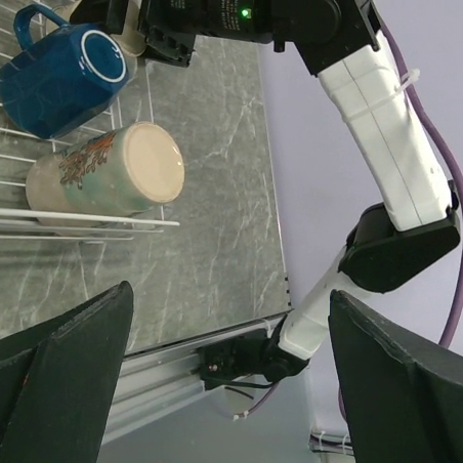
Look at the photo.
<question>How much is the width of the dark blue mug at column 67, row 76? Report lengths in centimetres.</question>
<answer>10.6</answer>
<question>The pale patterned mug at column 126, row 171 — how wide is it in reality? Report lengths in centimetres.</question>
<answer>7.0</answer>
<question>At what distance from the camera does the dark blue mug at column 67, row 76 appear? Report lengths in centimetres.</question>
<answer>34.4</answer>
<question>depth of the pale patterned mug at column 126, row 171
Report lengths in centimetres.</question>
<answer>32.9</answer>
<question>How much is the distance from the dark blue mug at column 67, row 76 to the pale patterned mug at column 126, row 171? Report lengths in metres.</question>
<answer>0.104</answer>
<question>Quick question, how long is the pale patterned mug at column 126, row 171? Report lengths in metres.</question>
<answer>0.159</answer>
